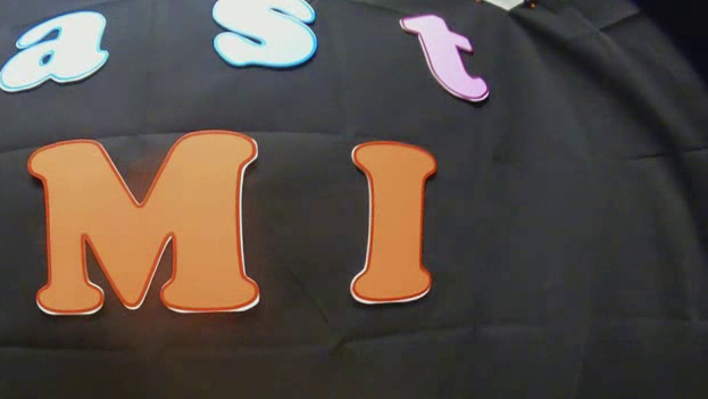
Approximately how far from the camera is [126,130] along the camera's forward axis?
0.478 metres

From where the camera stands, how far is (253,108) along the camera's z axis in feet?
1.874

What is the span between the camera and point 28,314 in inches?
14.09

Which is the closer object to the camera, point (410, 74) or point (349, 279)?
point (349, 279)

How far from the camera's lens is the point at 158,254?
1.512 ft

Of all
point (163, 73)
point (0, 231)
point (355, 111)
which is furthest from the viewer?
point (355, 111)

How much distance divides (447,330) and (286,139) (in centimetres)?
48.9

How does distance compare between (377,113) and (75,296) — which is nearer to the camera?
(75,296)

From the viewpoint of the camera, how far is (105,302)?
16.35 inches

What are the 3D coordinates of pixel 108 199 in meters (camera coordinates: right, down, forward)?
(-0.346, -0.017, 0.442)

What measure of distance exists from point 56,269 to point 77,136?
243mm

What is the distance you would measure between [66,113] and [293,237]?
1.440 ft

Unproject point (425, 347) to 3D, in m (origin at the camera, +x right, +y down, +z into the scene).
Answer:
(0.152, 0.297, 0.634)

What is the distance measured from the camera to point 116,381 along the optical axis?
0.398 m

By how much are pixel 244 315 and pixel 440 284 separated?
0.369 m

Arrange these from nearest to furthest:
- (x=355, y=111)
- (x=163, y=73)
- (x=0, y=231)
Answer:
1. (x=0, y=231)
2. (x=163, y=73)
3. (x=355, y=111)

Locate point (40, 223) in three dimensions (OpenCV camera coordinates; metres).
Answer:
(-0.453, 0.011, 0.393)

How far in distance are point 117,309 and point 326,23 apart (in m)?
0.727

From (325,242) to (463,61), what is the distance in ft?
2.139

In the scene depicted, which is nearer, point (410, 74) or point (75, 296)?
point (75, 296)

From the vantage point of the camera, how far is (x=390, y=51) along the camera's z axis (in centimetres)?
73.3

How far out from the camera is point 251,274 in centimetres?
51.7

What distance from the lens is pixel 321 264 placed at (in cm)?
56.7
